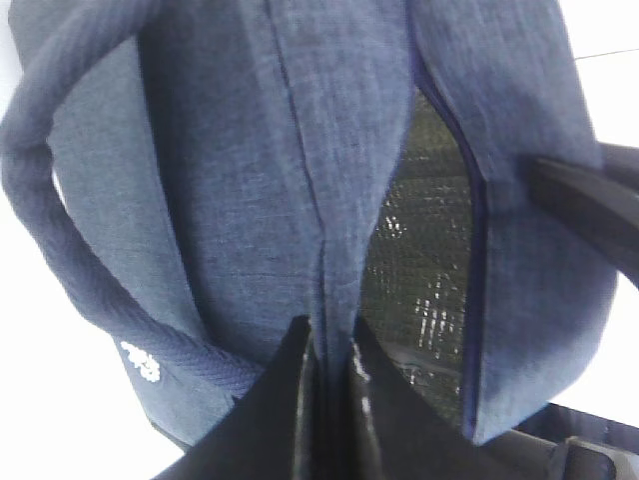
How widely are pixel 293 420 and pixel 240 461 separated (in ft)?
0.040

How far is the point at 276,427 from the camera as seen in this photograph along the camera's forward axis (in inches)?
2.87

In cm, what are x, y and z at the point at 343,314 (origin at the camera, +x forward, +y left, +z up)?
(10.1, -0.5, -1.9)

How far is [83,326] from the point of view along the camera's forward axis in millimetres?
236

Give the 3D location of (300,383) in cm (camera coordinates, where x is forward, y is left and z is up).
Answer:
(8.6, 0.3, -2.8)

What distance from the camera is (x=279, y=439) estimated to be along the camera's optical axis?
7.0cm

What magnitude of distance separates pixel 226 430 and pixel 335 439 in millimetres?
30

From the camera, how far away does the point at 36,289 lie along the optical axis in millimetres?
221

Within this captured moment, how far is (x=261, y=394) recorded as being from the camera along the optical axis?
0.083 m

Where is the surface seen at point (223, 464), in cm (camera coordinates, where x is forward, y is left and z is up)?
(6.3, 1.2, -3.1)

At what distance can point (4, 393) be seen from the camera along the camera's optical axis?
0.216 metres

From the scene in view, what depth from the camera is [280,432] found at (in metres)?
0.071

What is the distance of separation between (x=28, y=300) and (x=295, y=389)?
0.606 feet

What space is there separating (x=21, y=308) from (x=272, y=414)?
0.616 feet

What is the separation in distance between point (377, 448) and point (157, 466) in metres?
0.250

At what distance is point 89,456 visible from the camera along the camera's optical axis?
0.805ft

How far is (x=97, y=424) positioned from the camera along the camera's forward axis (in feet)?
0.809
